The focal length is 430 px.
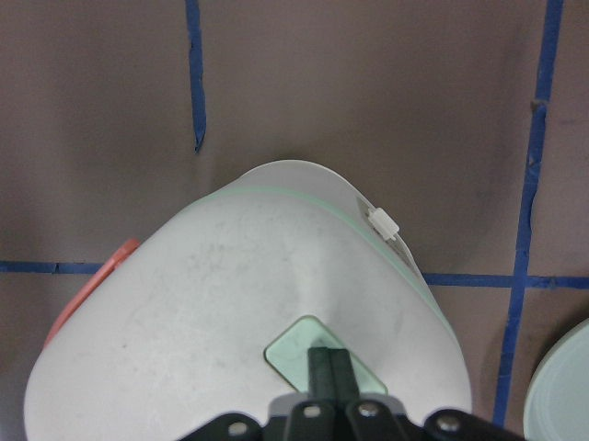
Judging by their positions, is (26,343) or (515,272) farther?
(26,343)

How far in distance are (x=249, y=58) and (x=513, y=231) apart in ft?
0.757

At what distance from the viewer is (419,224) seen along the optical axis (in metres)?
0.322

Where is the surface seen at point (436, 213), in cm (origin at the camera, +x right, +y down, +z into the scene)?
(10.2, -0.3, 31.8)

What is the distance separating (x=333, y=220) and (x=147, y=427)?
109 millimetres

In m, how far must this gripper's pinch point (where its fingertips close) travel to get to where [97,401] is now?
0.092

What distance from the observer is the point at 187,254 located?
15.1 cm

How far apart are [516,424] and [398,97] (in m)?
0.290

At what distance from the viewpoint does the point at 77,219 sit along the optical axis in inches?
13.92

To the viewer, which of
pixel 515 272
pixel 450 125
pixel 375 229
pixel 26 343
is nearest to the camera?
pixel 375 229

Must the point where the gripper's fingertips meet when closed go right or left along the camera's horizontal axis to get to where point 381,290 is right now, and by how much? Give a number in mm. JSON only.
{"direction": "right", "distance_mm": 18}

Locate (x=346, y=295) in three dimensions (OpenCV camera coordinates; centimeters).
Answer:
(1.6, 2.7, 14.9)

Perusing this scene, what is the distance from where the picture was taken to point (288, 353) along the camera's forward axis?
0.152 m

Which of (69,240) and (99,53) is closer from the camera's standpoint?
(99,53)

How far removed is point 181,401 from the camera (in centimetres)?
16.1

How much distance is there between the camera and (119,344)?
160 mm

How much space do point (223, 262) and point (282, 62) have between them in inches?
7.83

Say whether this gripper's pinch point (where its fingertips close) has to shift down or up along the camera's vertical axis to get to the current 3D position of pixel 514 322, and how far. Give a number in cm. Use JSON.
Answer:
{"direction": "down", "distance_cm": 2.3}

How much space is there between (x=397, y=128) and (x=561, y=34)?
0.120 m

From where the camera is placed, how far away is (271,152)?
0.320 m

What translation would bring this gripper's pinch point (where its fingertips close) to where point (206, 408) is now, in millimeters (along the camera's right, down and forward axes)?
(-46, 12, 1)

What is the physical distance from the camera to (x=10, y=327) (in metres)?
0.391

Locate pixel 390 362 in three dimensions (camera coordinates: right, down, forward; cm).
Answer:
(3.2, 5.2, 15.2)

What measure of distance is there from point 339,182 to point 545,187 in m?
0.151

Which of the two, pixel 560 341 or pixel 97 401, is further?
pixel 560 341

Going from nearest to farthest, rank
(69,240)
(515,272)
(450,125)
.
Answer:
(450,125), (515,272), (69,240)

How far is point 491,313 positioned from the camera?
1.096ft
